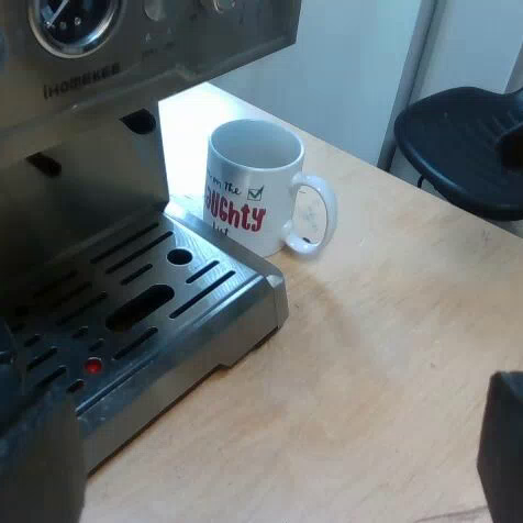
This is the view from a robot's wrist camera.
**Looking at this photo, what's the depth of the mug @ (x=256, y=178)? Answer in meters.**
About 0.524 m.

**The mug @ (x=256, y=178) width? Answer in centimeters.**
About 10.5 cm.

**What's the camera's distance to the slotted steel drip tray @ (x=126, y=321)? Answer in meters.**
About 0.439 m.

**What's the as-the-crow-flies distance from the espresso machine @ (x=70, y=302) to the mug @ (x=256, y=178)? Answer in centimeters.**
About 17.5 cm.

